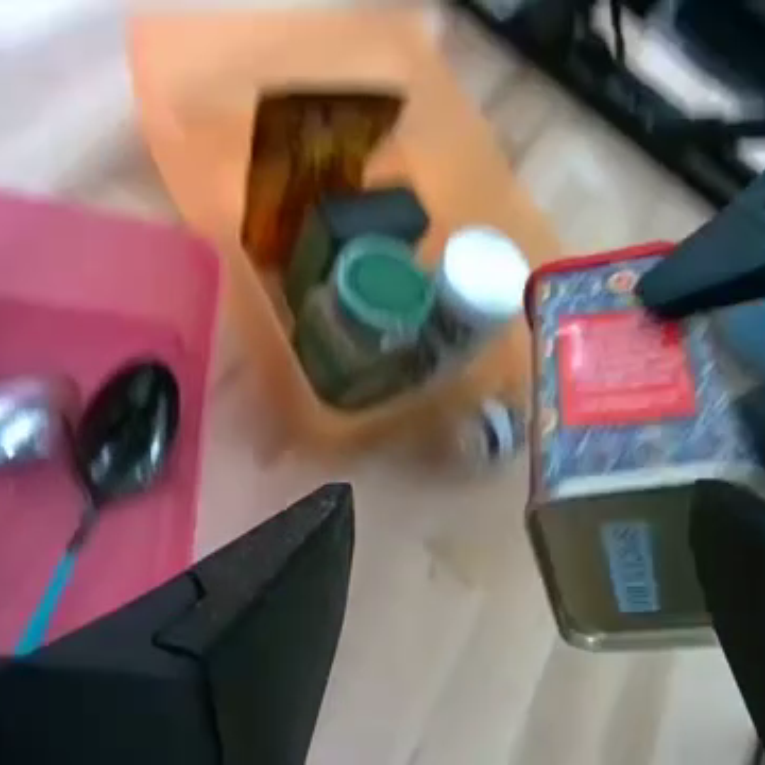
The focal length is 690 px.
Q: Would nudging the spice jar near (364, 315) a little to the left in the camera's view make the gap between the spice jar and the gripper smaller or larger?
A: larger
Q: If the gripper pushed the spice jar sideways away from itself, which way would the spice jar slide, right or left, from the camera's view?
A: left
